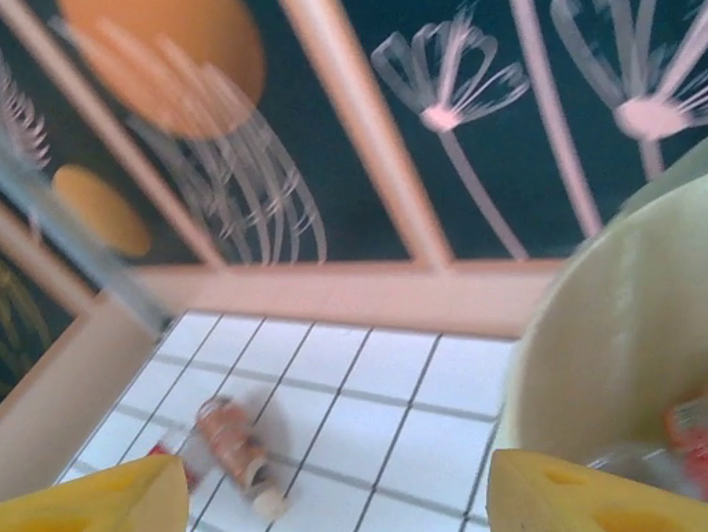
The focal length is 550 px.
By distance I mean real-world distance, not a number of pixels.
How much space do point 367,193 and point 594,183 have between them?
20.8cm

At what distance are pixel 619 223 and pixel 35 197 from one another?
83.9 centimetres

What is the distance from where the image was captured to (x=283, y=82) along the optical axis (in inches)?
19.22

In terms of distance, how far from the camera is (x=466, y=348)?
2.056 ft

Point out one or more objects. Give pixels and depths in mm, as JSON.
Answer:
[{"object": "amber bottle", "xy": [232, 447], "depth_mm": 598}]

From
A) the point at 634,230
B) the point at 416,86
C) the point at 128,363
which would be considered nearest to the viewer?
the point at 634,230

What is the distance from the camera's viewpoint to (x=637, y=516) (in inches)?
2.78

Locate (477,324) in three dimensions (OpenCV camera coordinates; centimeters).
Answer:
(14.0, 6.7, 62.9)

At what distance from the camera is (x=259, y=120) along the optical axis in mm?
534

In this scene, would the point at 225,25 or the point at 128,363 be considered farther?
the point at 128,363

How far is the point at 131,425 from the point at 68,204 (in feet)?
1.183

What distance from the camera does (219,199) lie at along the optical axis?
2.168 feet

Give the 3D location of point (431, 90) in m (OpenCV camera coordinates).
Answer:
(0.061, -0.138, 0.434)

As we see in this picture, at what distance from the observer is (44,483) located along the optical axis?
2.598ft

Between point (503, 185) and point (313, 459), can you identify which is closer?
point (503, 185)

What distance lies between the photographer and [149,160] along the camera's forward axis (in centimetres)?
66.1

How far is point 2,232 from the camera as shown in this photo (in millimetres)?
792

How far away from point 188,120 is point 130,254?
382 millimetres
